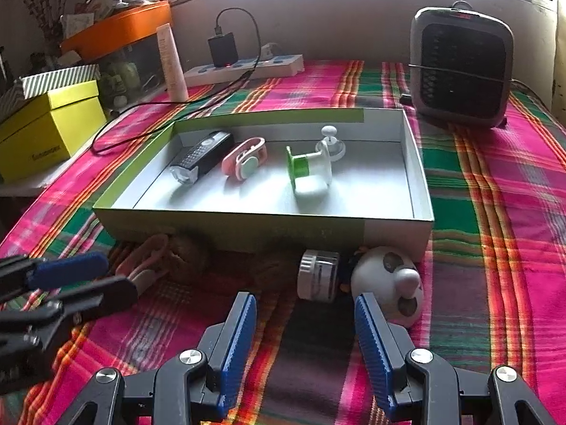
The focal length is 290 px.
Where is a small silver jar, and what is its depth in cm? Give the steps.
Pixel: (317, 275)
Edges: (315, 301), (321, 250)
Size in the image = sqrt((321 - 315)^2 + (301 - 250)^2) = 51 px
True size ≈ 2.6 cm
Depth = focal length * true size / size in the image = 290 * 2.6 / 51 = 14.8 cm
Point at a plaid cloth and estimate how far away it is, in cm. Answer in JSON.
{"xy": [543, 241], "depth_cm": 16.1}
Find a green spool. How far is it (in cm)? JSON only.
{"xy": [305, 169], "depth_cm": 21.1}
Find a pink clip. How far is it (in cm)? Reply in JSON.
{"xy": [244, 157], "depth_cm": 23.8}
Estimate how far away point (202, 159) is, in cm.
24.1
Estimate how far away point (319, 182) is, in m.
0.23
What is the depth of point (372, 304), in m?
0.11
